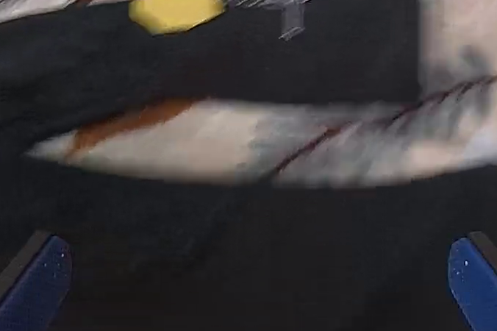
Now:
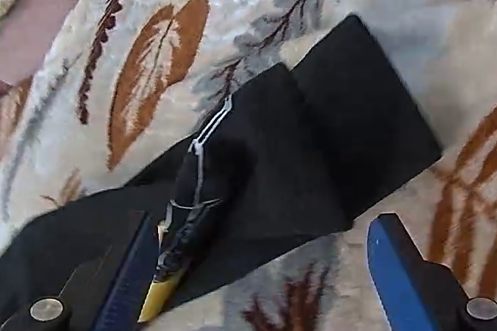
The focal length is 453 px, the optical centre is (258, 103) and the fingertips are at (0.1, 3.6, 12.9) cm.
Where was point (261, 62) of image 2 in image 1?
[381, 150]
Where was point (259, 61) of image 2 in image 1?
[378, 146]
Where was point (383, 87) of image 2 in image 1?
out of view
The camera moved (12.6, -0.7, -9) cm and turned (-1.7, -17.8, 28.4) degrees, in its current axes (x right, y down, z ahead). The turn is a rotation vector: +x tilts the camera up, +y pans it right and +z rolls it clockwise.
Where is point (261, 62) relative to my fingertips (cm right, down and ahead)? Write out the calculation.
Match in image 1: (381, 150)
Lens distortion: small
Without the rotation = (381, 150) rotated by (1.7, 17.8, -28.4) degrees = (552, 31)
Parallax in x = 552 - 261 = 291 px
Pixels from centre = 552 - 258 = 294 px
Depth = (focal length * move right - pixels from centre * move ahead) / parallax = (453 * 12.6 - 294 * (-9)) / 291 = (5707.8 - (-2646)) / 291 = 8353.8 / 291 = 28.7 cm
Right of the camera = (x - centre x) * depth / focal length = (261 - 258) * 28.7 / 453 = 0.2 cm
Down from the camera = (y - centre y) * depth / focal length = (62 - 103) * 28.7 / 453 = -2.6 cm
From the fingertips = (right, down, depth) - fingertips = (0.2, -2.6, 28.7) - (0.1, 3.6, 12.9) = (0.1, -6.2, 15.8) cm
Would the fingertips close on that exact spot? no
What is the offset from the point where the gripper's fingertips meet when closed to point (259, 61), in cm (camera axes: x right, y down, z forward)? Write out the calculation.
Match in image 1: (378, 146)
Lens distortion: small
Without the rotation = (378, 146) rotated by (1.7, 17.8, -28.4) degrees = (546, 29)
Parallax in x = 546 - 259 = 287 px
Pixels from centre = 546 - 258 = 288 px
Depth = (focal length * move right - pixels from centre * move ahead) / parallax = (453 * 12.6 - 288 * (-9)) / 287 = (5707.8 - (-2592)) / 287 = 8299.8 / 287 = 28.9 cm
Right of the camera = (x - centre x) * depth / focal length = (259 - 258) * 28.9 / 453 = 0.1 cm
Down from the camera = (y - centre y) * depth / focal length = (61 - 103) * 28.9 / 453 = -2.7 cm
From the fingertips = (right, down, depth) - fingertips = (0.1, -2.7, 28.9) - (0.1, 3.6, 12.9) = (0.0, -6.3, 16.0) cm
Would the fingertips close on that exact spot? no
